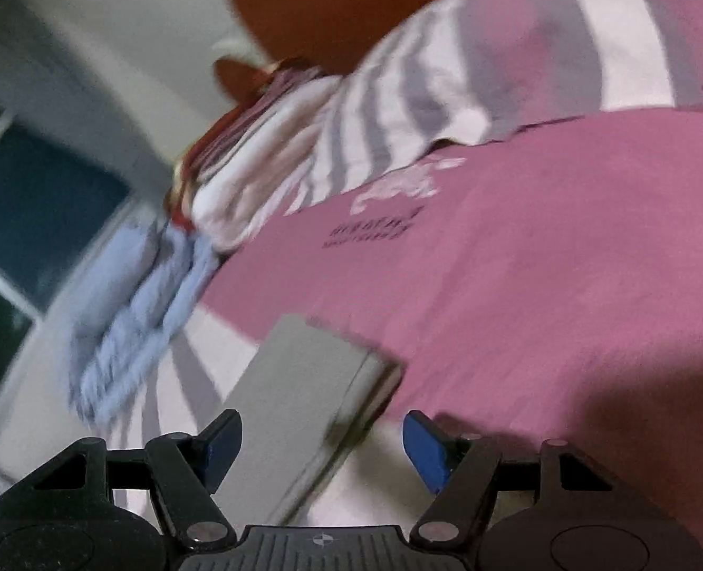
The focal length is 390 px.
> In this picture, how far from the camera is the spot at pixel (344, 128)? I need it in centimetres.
Roughly 54.6 cm from the viewpoint.
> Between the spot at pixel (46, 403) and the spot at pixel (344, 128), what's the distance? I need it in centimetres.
About 172.4 cm apart.
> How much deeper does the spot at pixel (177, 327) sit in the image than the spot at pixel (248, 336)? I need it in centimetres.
Looks like 37.8 cm.
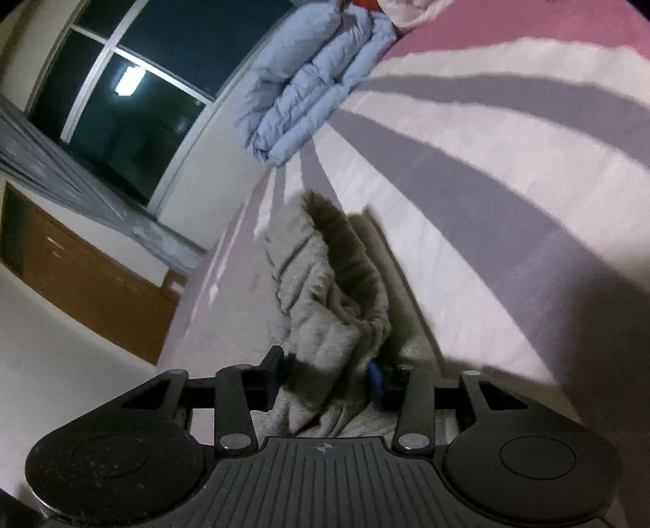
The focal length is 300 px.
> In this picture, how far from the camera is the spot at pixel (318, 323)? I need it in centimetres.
Roughly 11.9 cm from the viewpoint.
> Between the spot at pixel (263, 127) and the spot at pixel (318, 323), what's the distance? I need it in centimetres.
About 75.3 cm apart.
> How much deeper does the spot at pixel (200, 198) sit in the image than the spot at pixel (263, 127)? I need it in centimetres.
Looks like 90.7 cm.
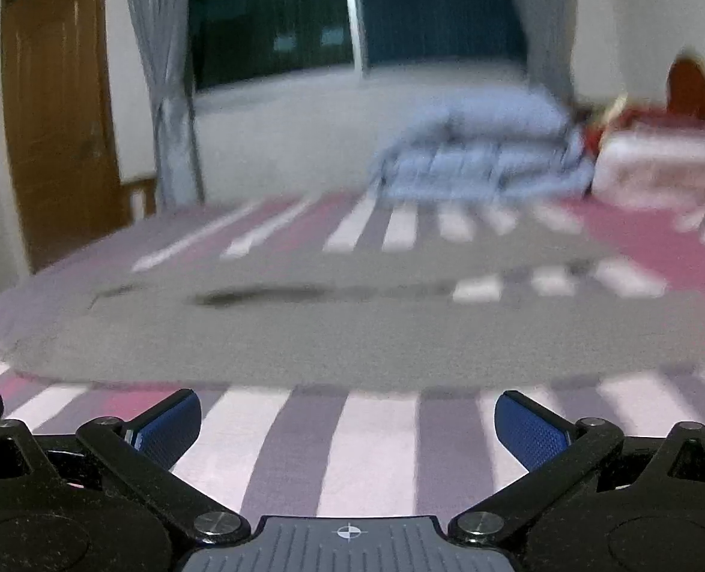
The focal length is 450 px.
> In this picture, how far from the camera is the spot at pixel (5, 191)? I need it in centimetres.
Roughly 193.3 cm from the viewpoint.
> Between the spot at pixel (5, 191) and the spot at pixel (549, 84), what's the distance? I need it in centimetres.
About 282.0 cm apart.
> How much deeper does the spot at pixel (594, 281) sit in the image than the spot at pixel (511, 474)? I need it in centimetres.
Looks like 26.5 cm.
